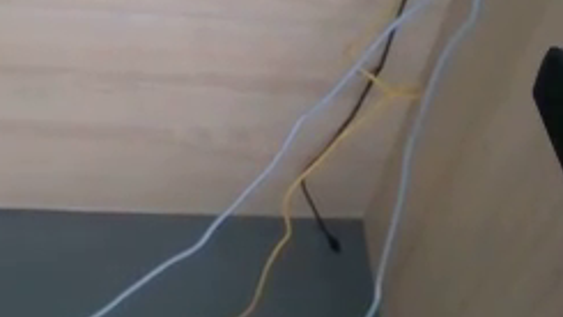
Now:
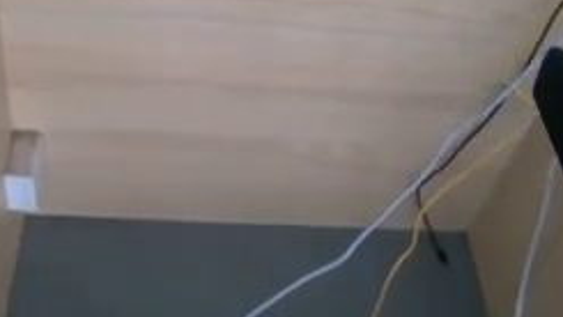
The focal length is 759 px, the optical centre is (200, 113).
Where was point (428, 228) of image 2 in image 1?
[315, 215]
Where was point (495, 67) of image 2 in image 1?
[355, 51]
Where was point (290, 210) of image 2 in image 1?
[182, 198]
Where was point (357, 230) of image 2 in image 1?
[250, 219]
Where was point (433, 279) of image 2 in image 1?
[320, 266]
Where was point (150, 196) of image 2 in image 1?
[39, 184]
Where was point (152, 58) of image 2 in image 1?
[14, 44]
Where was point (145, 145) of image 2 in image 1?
[24, 133]
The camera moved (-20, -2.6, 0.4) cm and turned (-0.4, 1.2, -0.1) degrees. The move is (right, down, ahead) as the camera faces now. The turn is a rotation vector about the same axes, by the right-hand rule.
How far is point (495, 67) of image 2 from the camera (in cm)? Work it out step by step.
Match in image 1: (355, 51)
Lens distortion: small
With the camera's turn undone = (355, 51) rotated by (0.4, -1.2, 0.1) degrees = (339, 46)
Disparity in x = 339 − 495 = -156 px
Pixels from centre = 339 − 200 = 139 px
Depth = (focal length × move right − pixels from centre × move ahead) / disparity = (759 × (-20) − 139 × 0.4) / (-156) = (-15180 − 55.6) / (-156) = -15235.6 / (-156) = 97.7 cm
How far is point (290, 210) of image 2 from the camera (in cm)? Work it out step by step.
Match in image 1: (182, 198)
Lens distortion: small
With the camera's turn undone = (182, 198) rotated by (0.4, -1.2, 0.1) degrees = (166, 193)
Disparity in x = 166 − 290 = -124 px
Pixels from centre = 166 − 200 = -34 px
Depth = (focal length × move right − pixels from centre × move ahead) / disparity = (759 × (-20) − (-34) × 0.4) / (-124) = (-15180 − (-13.6)) / (-124) = -15166.4 / (-124) = 122.3 cm
